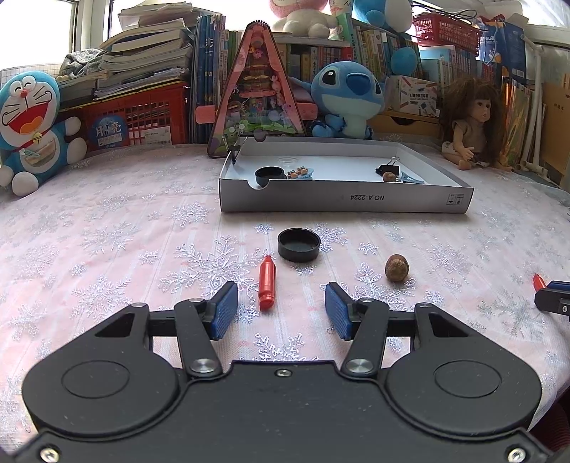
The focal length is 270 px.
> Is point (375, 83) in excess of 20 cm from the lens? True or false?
True.
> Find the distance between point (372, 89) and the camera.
Approximately 43.5 cm.
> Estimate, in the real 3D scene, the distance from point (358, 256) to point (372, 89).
Approximately 37.5 cm.
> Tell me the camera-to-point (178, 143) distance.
Approximately 51.3 cm.
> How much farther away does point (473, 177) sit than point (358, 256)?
Approximately 21.9 cm.
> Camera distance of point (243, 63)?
Approximately 38.5 cm.
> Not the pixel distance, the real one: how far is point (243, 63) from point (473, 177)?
Approximately 48.4 cm.
